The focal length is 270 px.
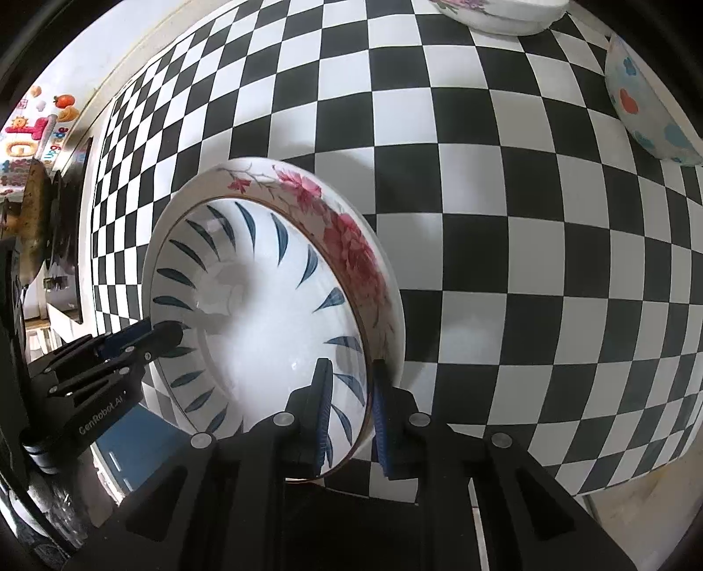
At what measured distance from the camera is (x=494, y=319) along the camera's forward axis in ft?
0.47

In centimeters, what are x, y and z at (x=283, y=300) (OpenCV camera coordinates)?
(-3.9, 0.1, 15.2)

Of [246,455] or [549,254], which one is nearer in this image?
[246,455]

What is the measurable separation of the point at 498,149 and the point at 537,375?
0.14 m

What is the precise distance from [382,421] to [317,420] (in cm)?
2.0

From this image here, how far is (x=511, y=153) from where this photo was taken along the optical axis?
122mm

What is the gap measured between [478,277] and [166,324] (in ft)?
0.67

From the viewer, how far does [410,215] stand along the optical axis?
0.15m

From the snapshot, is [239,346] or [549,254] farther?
[239,346]

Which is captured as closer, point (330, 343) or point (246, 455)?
point (246, 455)

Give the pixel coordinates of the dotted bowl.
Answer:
(646, 101)

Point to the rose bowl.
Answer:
(496, 13)

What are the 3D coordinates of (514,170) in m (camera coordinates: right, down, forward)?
(0.093, -0.073, 0.124)

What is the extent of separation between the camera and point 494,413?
0.15 m

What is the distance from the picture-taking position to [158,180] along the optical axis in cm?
21.1

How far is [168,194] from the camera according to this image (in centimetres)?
20.7

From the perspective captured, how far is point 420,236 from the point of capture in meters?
0.15

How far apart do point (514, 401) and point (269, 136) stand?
0.25 metres

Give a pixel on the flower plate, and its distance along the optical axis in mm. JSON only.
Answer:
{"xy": [351, 250], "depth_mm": 110}

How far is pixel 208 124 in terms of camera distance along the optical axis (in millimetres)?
182
